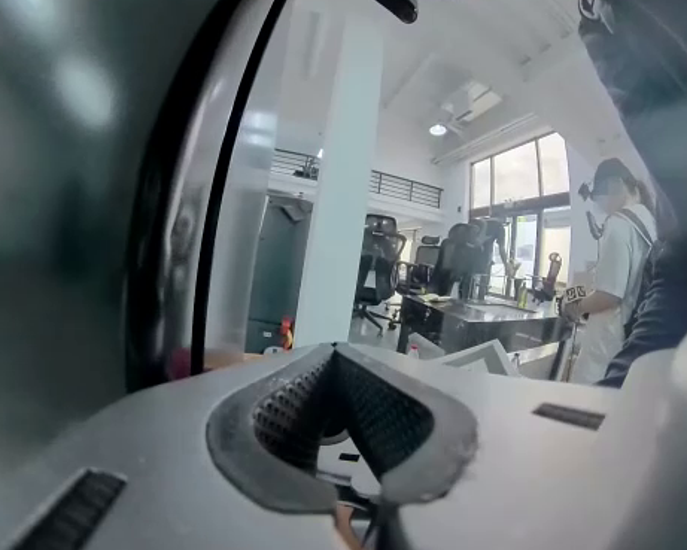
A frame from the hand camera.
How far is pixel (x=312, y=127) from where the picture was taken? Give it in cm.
592.9 centimetres
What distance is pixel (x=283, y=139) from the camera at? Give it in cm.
589.6 centimetres
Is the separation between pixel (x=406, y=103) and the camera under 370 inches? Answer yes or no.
Yes
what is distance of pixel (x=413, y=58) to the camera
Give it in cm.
356.7 centimetres
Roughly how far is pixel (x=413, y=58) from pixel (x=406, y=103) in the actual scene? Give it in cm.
155.3 centimetres
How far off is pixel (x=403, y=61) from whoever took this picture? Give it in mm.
3728 millimetres
